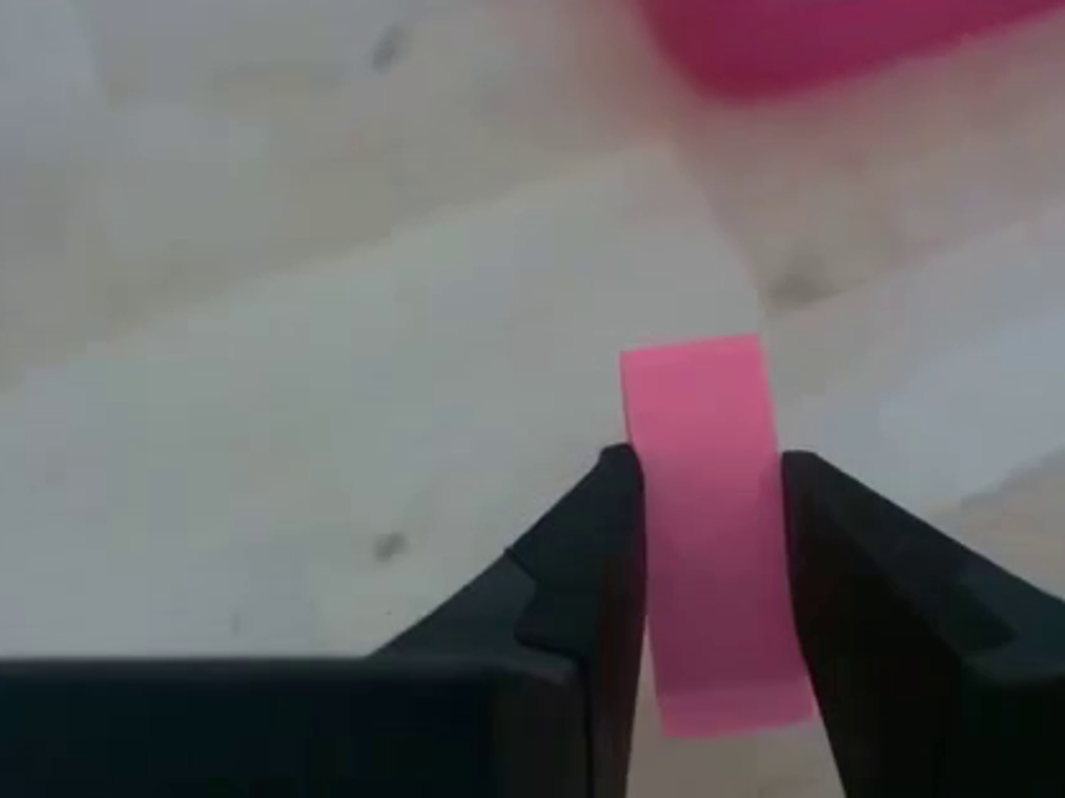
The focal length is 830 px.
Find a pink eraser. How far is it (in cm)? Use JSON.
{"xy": [728, 662], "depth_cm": 9.7}
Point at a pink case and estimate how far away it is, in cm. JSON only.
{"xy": [756, 39], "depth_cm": 15.7}
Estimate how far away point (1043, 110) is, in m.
0.176
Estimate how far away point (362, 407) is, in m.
0.144
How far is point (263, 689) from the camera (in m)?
0.035
